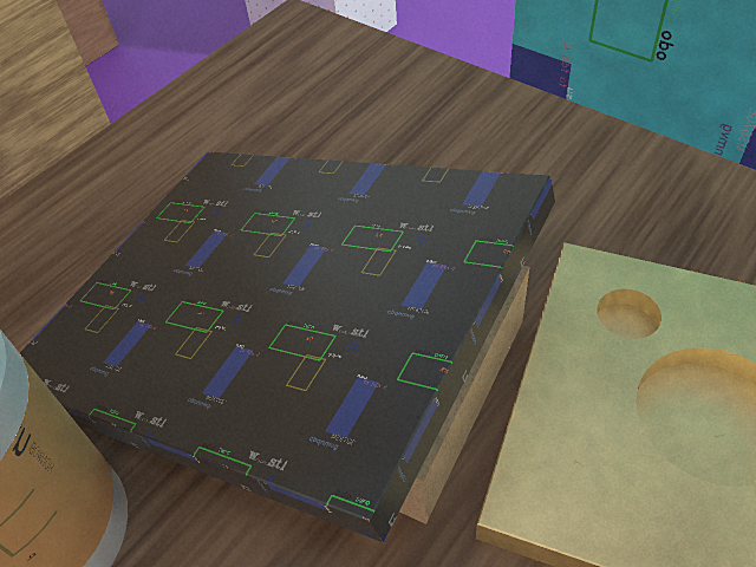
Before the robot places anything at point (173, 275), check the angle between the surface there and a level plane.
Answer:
about 15 deg
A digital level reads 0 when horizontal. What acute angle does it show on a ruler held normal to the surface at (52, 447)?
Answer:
about 0 deg
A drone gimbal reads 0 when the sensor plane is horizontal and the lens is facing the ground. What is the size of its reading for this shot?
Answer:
about 39 deg
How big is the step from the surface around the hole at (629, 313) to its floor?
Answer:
about 0.01 metres
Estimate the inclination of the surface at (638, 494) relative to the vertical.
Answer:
about 90 deg
